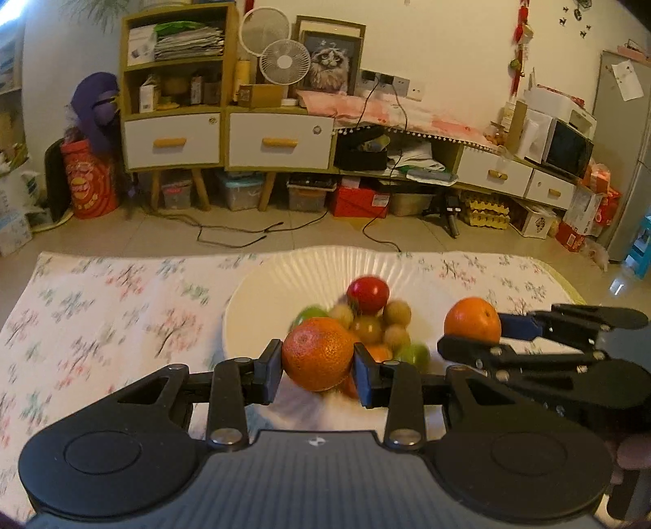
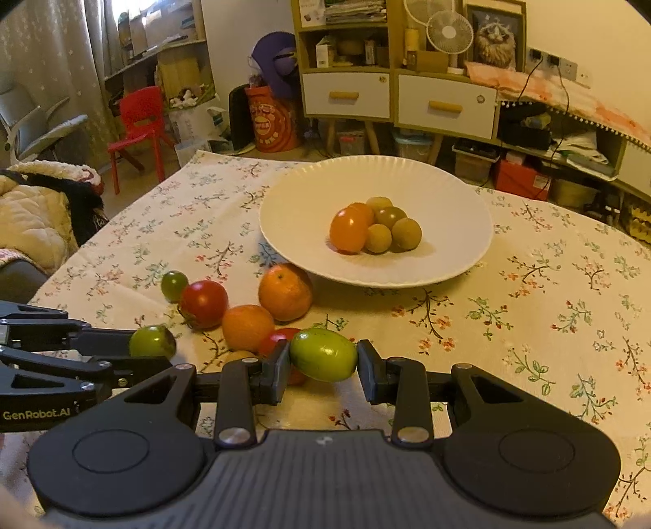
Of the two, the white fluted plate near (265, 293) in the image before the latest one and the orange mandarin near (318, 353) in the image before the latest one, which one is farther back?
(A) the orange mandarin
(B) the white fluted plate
B
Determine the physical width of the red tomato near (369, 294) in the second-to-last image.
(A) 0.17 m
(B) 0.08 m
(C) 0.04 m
C
